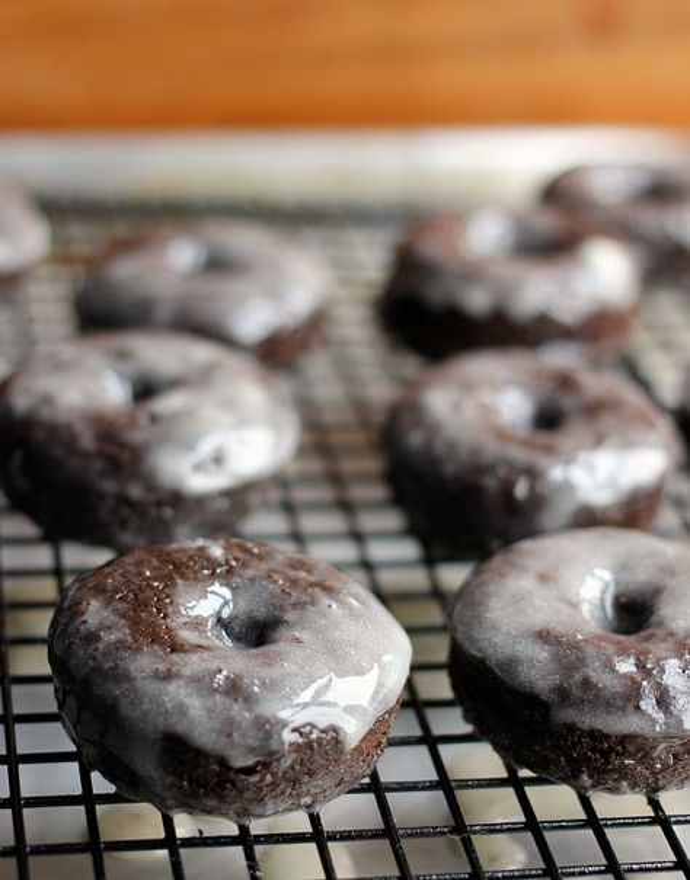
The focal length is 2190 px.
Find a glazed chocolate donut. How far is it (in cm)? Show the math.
Pixel: (226, 677)
Edges: (48, 653), (398, 697)
Span in pixels = √((398 − 48)² + (697 − 653)²) = 353 px
Physical span ≈ 7.3 cm
Distance = focal length × physical span ÷ span in pixels = 2190 × 7.3 ÷ 353 = 45.3 cm
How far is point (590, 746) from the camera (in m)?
0.466
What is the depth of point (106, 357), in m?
0.577
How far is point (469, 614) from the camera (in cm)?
48.8
